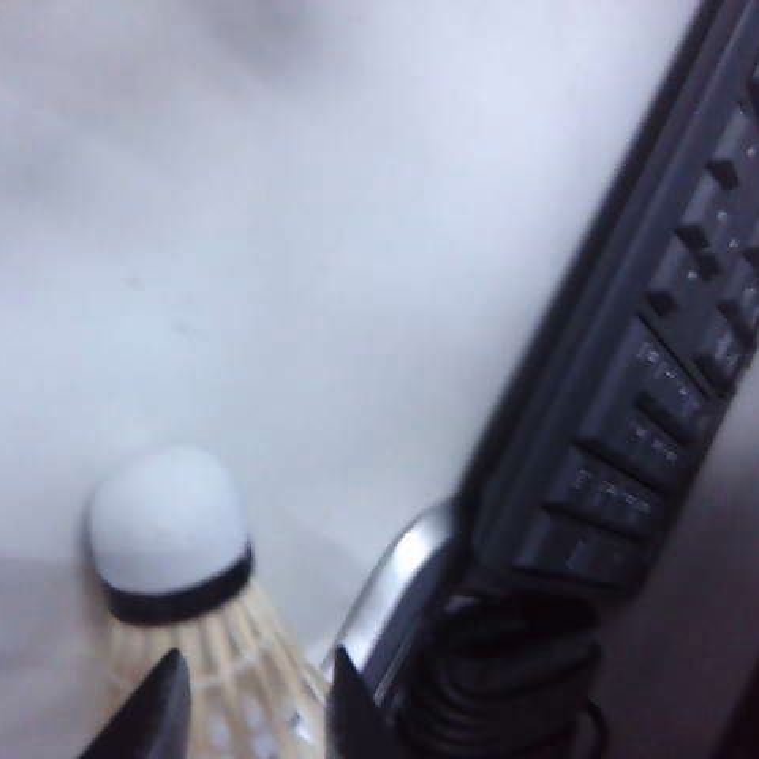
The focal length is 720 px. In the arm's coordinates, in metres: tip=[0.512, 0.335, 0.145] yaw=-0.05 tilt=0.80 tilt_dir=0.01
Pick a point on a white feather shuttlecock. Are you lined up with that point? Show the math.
White feather shuttlecock: pixel (166, 525)
Spot straight below the gripper: (172, 572)
Gap right in the image ≈ 0.004 m
Gap up in the image ≈ 0.003 m
Image right, in the arm's axes = (cos(yaw), sin(yaw)) = (cos(-0.05), sin(-0.05)) = (0.999, -0.050)
Image up, in the arm's axes = (-sin(yaw), cos(yaw)) = (0.050, 0.999)
Move = gap right × image right + gap up × image up = 0.004 × (0.999, -0.050) + 0.003 × (0.050, 0.999) = (0.004, 0.003) m
Goal = tip + move = (0.512, 0.335) + (0.004, 0.003) = (0.516, 0.338) m
Distance to move = √(0.004² + 0.003²) = 0.005 m
Lined up (within 0.02 m)? 0.005 < 0.02, so yes
